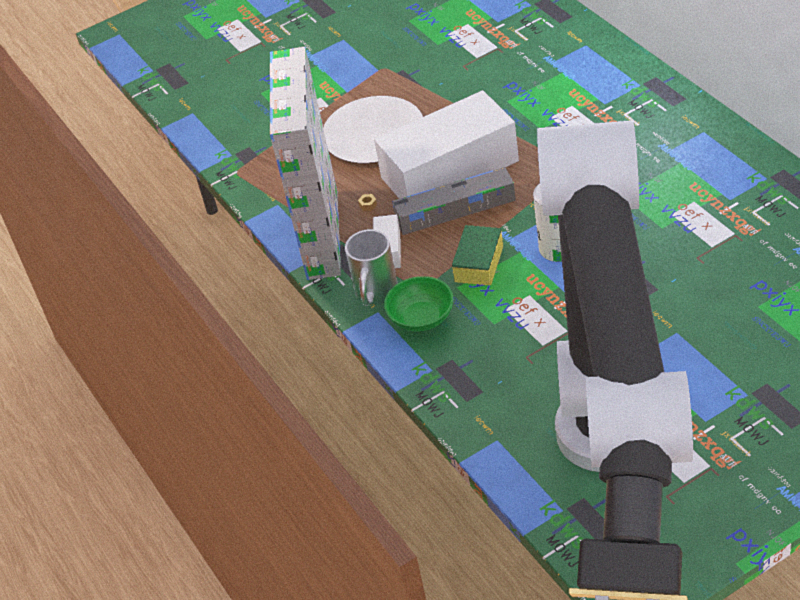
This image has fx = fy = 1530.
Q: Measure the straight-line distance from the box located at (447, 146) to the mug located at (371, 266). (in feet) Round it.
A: It's about 1 foot.
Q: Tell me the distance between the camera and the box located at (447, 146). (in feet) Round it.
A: I'd estimate 8 feet.
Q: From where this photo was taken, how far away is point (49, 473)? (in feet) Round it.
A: It's roughly 10 feet from the lens.
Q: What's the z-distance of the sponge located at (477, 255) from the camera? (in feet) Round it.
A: Maybe 8 feet.
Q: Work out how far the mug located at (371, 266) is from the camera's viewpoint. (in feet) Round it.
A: The mug located at (371, 266) sits about 8 feet away.
